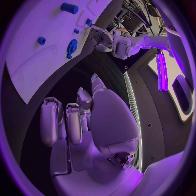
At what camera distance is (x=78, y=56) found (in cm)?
39.6

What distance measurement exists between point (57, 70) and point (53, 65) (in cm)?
8.7

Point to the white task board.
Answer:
(49, 45)

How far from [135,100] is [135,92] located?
0.23 metres

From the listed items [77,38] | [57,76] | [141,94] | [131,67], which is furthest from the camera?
[131,67]

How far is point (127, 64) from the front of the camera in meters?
2.27

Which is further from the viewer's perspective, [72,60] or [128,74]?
[128,74]

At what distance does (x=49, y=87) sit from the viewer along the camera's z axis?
8.73 inches

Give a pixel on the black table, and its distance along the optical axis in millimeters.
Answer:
(55, 74), 233 millimeters

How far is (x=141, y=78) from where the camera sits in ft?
4.97

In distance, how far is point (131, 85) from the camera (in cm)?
183.5

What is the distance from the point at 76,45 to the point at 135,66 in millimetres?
2759

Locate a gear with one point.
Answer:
(71,45)

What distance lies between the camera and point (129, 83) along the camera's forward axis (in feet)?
6.37

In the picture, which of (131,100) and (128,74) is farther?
(128,74)

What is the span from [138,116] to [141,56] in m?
2.37

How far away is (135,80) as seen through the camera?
67.76 inches

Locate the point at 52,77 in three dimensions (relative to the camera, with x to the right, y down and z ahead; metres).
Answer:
(-0.222, -0.082, 0.220)

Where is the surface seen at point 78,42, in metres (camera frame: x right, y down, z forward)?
(-0.094, -0.237, 0.227)

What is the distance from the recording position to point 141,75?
156.7cm
